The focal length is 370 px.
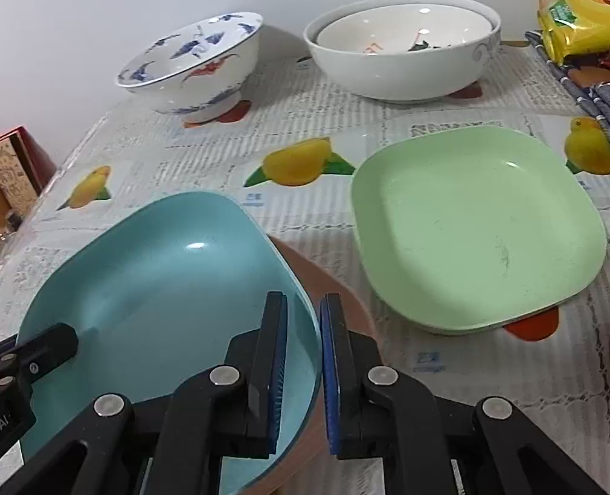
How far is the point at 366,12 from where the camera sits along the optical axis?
1.185 ft

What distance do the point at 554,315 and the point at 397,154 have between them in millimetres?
146

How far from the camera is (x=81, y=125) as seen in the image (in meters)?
0.57

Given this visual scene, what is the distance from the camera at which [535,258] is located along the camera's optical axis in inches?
7.49

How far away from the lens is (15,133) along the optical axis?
1.881ft

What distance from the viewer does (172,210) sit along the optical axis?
171mm

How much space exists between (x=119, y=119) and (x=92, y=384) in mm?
430

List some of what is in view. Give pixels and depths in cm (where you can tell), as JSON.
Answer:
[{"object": "pink plate", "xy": [355, 314]}, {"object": "green plate", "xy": [471, 227], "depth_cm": 21.7}]

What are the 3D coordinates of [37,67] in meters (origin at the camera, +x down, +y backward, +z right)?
(-0.311, -0.482, -0.489)

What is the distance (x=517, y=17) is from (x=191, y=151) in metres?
0.43

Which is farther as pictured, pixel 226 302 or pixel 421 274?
pixel 421 274

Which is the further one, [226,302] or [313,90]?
[313,90]

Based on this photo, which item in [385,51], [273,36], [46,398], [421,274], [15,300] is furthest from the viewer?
[273,36]

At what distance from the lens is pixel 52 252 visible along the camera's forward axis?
1.004ft

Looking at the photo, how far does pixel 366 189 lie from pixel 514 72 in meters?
0.25

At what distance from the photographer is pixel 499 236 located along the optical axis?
0.679 feet

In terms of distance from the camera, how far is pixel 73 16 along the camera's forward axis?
1.353 feet

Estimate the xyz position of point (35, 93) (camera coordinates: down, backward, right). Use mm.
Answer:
(-278, -526, -517)
